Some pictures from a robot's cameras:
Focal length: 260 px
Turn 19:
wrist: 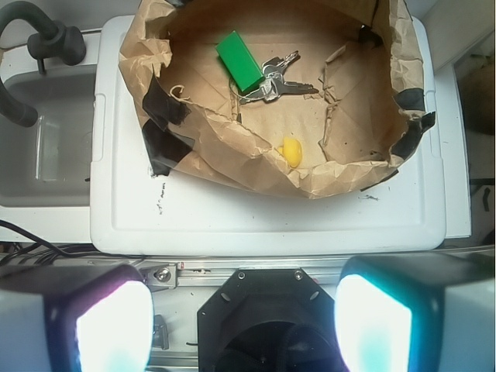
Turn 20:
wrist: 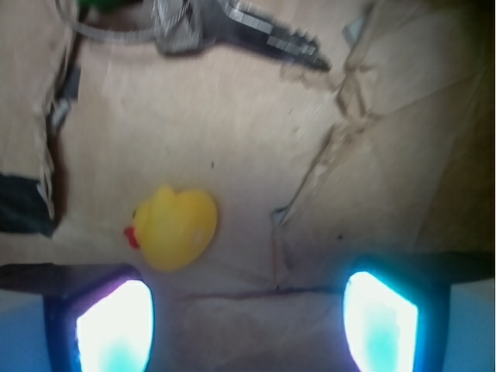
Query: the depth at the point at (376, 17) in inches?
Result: The depth at the point at (376, 17) is 3.4 in.
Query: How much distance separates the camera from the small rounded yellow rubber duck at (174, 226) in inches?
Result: The camera sees the small rounded yellow rubber duck at (174, 226) at a depth of 3.5 in.
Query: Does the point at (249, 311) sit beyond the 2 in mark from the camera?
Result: yes
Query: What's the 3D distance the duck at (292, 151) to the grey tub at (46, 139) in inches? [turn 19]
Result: Straight-line distance, the duck at (292, 151) to the grey tub at (46, 139): 12.5 in.
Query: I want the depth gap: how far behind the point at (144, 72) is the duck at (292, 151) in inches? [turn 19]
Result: The depth gap between the point at (144, 72) and the farther duck at (292, 151) is 3.6 in.
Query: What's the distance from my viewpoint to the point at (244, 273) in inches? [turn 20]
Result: The picture puts the point at (244, 273) at a depth of 4.4 in.
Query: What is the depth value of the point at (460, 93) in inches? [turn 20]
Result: The point at (460, 93) lies at roughly 3.6 in from the camera.
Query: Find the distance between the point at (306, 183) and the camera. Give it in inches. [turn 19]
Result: In camera coordinates, the point at (306, 183) has a depth of 7.0 in.
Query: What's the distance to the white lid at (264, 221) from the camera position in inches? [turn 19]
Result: The depth of the white lid at (264, 221) is 11.5 in.
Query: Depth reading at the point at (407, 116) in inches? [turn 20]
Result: The depth at the point at (407, 116) is 3.8 in.
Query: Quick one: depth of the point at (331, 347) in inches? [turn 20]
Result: The distance from the camera to the point at (331, 347) comes out to 4.3 in.
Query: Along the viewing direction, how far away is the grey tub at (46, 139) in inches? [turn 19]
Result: The depth of the grey tub at (46, 139) is 12.8 in.
